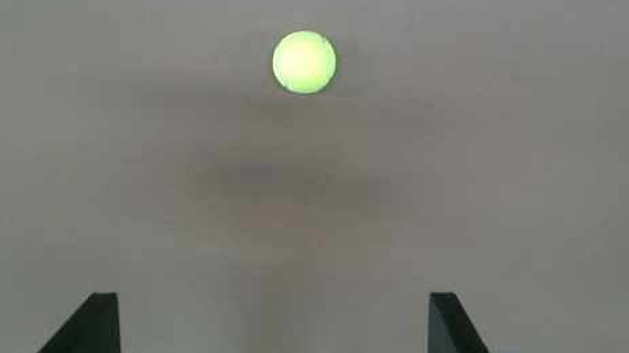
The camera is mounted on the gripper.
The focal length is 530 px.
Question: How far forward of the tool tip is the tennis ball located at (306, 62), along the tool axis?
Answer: 36.2 centimeters

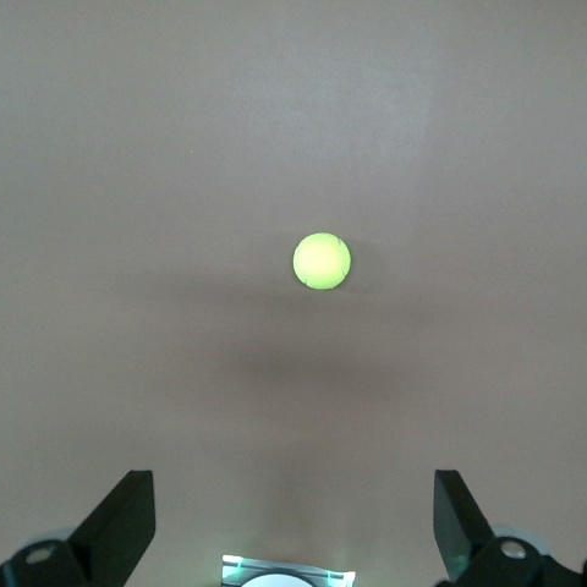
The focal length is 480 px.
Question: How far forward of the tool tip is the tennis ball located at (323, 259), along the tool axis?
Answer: 36.0 centimeters

